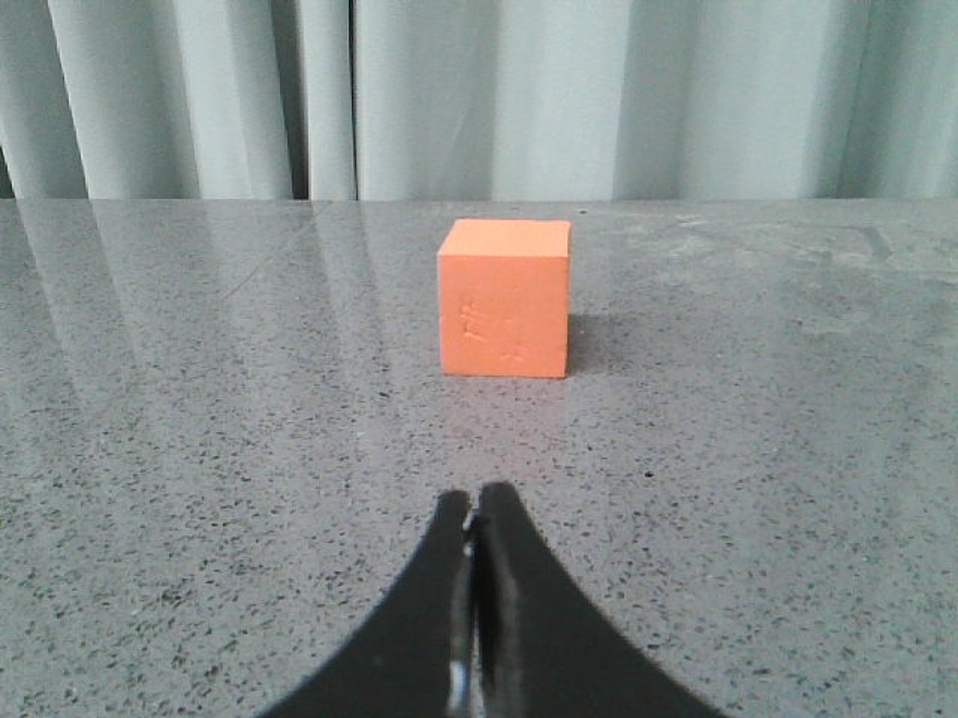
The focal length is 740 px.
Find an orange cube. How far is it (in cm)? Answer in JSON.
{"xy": [503, 268], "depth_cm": 33.1}
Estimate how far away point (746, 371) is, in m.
0.352
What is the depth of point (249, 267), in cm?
51.0
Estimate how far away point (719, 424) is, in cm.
30.9
